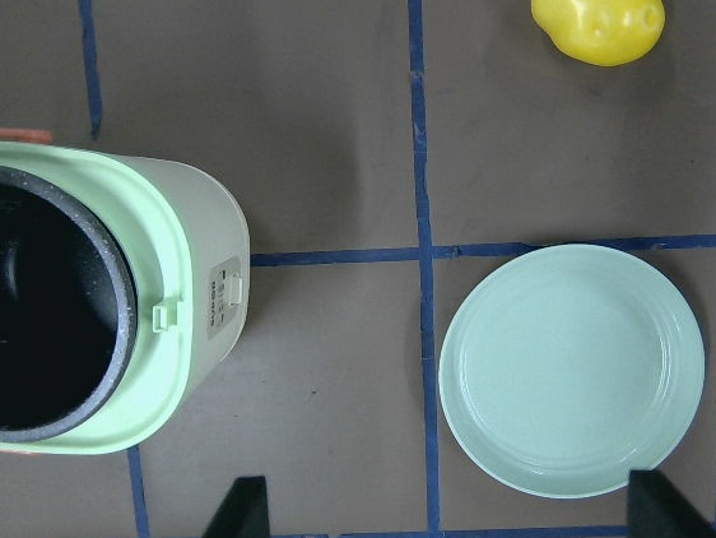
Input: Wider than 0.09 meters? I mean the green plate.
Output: yes
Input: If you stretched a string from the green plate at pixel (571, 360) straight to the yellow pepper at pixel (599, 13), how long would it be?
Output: approximately 0.251 meters
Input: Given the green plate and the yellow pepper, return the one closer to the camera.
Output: the yellow pepper
